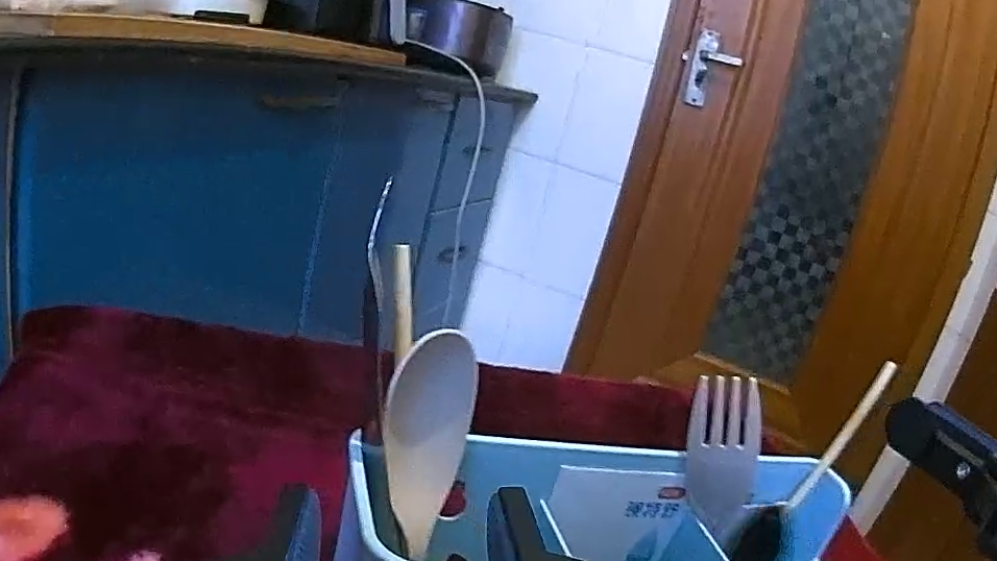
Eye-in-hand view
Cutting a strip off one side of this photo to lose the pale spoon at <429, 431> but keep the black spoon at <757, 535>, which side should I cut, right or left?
left
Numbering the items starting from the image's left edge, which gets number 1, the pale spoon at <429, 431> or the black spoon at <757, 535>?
the pale spoon
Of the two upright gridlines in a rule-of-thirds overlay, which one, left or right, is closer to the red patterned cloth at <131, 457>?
left
